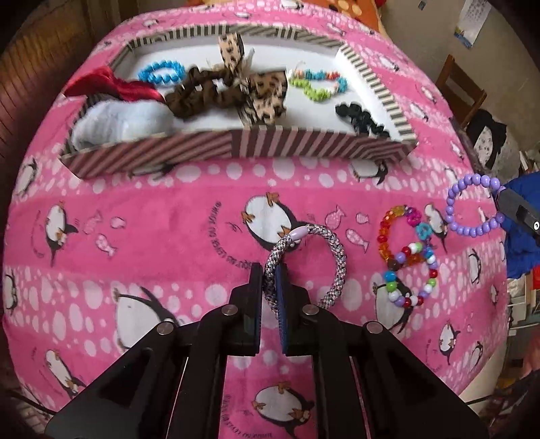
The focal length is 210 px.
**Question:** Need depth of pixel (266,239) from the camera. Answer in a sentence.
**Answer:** Pixel (266,239) lies at roughly 14.3 centimeters from the camera.

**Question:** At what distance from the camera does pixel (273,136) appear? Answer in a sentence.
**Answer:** From where the picture was taken, pixel (273,136) is about 13.7 centimeters away.

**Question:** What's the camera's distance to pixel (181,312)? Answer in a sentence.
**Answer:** The distance from the camera to pixel (181,312) comes out to 11.7 centimeters.

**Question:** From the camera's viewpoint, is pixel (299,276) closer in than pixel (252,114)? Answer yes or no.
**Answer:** Yes

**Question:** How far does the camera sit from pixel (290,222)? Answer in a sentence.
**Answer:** Pixel (290,222) is at a depth of 15.0 centimeters.

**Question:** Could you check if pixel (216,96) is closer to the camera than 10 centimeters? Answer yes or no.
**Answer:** No

